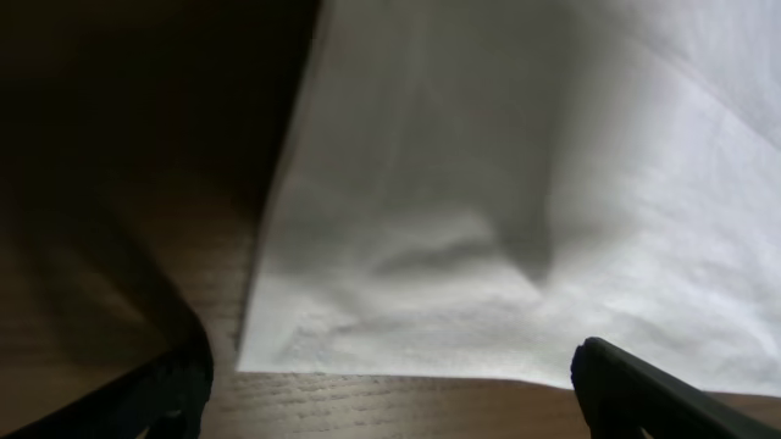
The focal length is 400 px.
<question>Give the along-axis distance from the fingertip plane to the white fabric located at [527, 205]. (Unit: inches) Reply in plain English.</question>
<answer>The along-axis distance from the fingertips to the white fabric located at [527, 205] works out to 0.9 inches.</answer>
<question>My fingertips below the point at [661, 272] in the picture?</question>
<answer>Yes.</answer>
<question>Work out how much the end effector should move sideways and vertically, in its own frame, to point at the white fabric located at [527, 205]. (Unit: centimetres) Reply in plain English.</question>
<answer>To line the gripper up with the white fabric located at [527, 205] in its own frame, it should move 3.6 centimetres to the right and 3.1 centimetres up.</answer>
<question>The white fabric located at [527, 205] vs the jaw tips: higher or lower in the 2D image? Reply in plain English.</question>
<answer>In the 2D image, the white fabric located at [527, 205] appears higher than the jaw tips.</answer>
